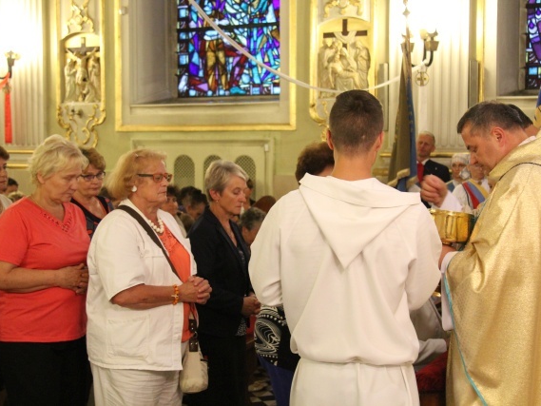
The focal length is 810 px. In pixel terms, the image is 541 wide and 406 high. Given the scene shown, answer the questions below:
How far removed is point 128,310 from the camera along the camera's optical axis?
3543 mm

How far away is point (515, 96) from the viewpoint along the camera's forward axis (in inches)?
344

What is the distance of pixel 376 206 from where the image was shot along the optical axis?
97.2 inches

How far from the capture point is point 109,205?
4851 mm

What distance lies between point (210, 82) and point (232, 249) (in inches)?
269

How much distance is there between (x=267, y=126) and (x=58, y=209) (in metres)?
5.99

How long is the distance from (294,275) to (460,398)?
890 mm

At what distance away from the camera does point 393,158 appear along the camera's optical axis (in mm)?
3549

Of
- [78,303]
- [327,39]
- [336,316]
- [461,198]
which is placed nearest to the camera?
[336,316]

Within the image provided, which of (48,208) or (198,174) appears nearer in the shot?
(48,208)

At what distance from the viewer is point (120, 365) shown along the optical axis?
3480mm

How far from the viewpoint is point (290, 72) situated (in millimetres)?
9551

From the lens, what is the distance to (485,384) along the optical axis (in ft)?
9.69

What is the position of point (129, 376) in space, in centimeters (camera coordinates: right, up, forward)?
(-61, -75, 349)

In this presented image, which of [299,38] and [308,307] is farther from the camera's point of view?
[299,38]

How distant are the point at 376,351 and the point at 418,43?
6.79 metres

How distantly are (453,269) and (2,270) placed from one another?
199cm

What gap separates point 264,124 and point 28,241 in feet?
20.6

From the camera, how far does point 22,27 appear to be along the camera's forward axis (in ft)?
35.4

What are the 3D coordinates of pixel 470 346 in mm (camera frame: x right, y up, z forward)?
(725, -521, 2955)

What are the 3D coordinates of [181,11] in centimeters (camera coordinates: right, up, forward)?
(-121, 259, 1096)

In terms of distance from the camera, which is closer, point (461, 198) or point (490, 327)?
point (490, 327)

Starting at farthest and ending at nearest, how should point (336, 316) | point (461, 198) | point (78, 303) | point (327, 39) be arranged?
1. point (327, 39)
2. point (461, 198)
3. point (78, 303)
4. point (336, 316)
